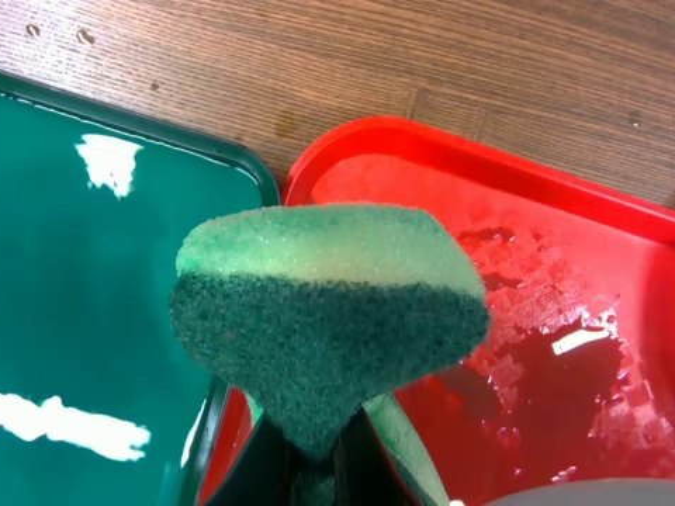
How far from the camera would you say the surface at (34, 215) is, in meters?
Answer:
0.199 meters
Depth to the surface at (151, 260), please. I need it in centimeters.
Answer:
20.9 centimeters
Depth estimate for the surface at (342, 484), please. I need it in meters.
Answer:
0.066 meters
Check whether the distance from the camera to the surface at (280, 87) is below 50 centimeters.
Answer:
Yes
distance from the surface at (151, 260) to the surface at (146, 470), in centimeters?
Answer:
10.7 centimeters
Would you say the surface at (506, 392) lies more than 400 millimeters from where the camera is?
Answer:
No
